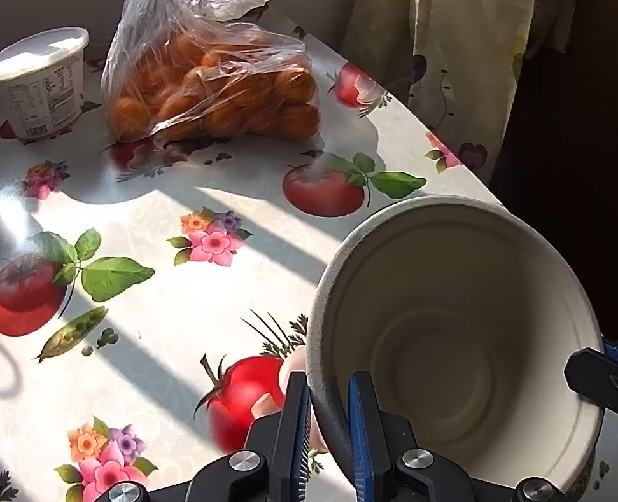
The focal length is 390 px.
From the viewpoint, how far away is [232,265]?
0.26m

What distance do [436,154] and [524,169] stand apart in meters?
0.70

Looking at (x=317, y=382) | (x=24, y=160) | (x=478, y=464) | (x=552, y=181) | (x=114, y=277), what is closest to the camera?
(x=317, y=382)

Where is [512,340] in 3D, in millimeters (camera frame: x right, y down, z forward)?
(97, 41, 165)

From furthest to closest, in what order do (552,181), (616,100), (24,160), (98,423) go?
(552,181), (616,100), (24,160), (98,423)

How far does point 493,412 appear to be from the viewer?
15.8 cm

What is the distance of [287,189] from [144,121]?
0.14 metres

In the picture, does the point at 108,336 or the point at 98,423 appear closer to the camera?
the point at 98,423

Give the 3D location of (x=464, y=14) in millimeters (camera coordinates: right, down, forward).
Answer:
(196, -313, 414)

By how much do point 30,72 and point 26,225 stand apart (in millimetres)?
143

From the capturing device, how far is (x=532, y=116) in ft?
2.69

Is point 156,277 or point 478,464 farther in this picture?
point 156,277

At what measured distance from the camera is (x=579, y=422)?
0.12 metres

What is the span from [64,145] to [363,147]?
0.30m

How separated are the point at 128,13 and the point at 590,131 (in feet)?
3.03

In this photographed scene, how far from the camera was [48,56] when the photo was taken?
27.0cm

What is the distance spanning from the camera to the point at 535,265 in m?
0.15

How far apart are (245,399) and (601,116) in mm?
936

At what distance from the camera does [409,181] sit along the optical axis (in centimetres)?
35.1

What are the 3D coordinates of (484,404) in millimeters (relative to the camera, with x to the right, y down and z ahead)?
(83, 72, 161)

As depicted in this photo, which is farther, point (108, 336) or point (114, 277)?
point (114, 277)

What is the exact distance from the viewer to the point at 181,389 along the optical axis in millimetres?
203

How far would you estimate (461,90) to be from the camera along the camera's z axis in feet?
1.55
